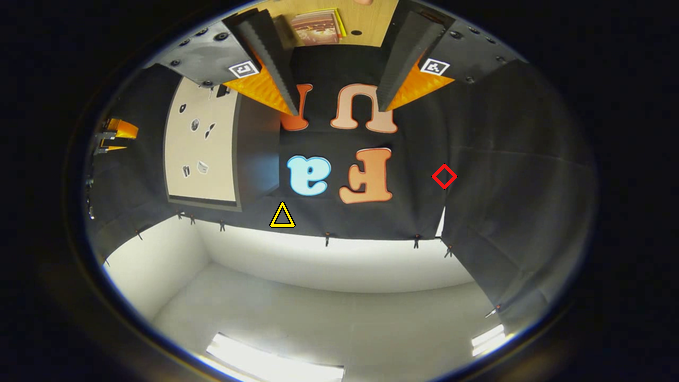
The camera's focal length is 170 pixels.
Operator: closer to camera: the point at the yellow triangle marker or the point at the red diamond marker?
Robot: the point at the red diamond marker
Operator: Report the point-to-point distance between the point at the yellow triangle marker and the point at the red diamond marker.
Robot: 96.1 cm
